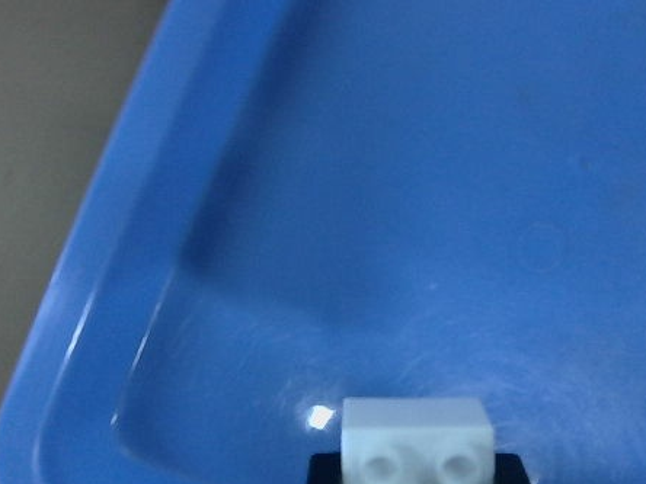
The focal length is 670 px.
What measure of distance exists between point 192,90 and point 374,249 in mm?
74

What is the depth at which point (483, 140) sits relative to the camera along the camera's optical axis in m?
0.214

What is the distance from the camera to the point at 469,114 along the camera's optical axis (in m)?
0.214

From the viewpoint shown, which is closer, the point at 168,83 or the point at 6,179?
the point at 168,83

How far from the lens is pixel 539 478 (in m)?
0.225

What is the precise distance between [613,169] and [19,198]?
0.623ft

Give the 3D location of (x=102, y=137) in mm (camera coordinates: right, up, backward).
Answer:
(-69, 33, -218)

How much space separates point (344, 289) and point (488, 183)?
5.8 cm

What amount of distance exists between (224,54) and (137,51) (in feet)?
0.095

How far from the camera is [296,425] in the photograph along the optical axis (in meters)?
0.225

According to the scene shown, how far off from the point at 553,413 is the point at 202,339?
0.392 feet

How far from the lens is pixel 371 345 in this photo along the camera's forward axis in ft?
0.728

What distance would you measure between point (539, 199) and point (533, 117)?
2.7 cm

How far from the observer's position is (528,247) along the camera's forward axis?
8.54 inches

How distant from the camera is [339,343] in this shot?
222mm

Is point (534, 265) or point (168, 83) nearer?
point (168, 83)

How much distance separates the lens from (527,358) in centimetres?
22.1

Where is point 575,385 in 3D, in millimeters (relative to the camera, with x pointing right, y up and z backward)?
(85, -48, -221)

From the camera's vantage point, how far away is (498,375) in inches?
8.72

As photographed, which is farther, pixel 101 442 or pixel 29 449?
pixel 101 442

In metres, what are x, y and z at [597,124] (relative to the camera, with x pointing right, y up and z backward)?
(0.088, 0.038, -0.212)
